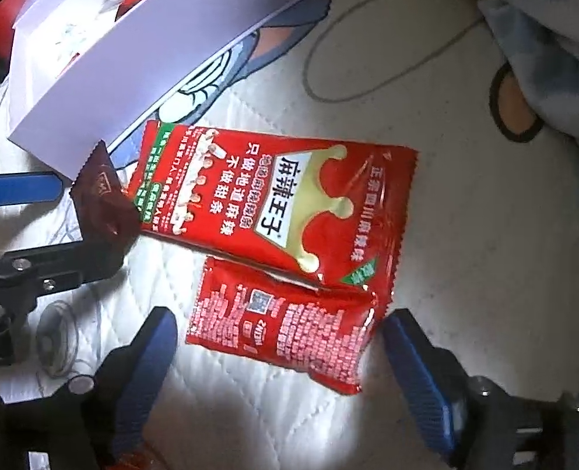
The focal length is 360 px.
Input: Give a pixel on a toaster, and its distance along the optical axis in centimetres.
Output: not in view
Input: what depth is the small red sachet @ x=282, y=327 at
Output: roughly 12.5 cm
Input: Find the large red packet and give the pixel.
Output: x=276, y=199
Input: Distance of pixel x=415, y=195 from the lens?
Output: roughly 13.3 cm
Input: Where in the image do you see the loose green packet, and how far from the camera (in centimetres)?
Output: loose green packet not found
